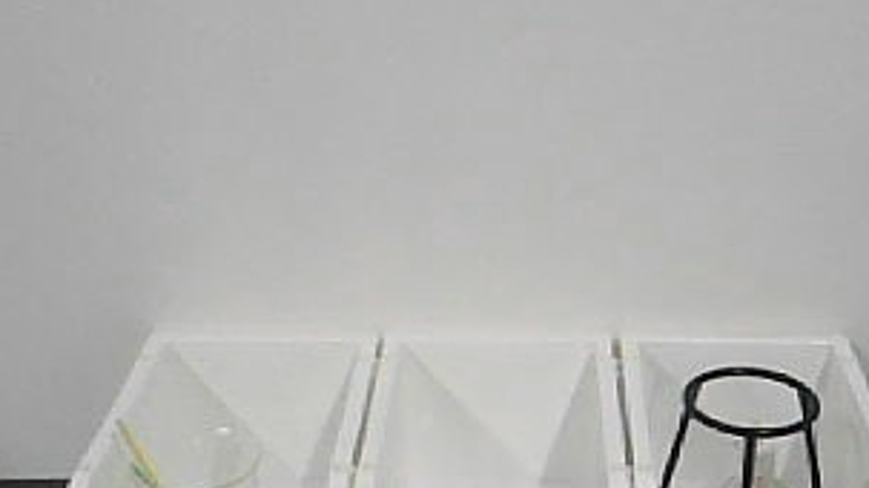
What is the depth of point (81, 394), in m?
0.97
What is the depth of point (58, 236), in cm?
92.8
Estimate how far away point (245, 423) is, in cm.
96.3
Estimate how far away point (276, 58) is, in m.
0.88
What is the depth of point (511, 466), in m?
0.99
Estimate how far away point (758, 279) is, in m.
0.94
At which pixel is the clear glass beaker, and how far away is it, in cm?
(216, 469), 97.1 cm
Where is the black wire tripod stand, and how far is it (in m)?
(695, 417), 0.955 m
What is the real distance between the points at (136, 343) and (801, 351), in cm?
44.8
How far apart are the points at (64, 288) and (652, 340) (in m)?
0.40
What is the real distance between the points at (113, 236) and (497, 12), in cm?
29.2
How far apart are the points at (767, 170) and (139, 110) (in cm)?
40.1
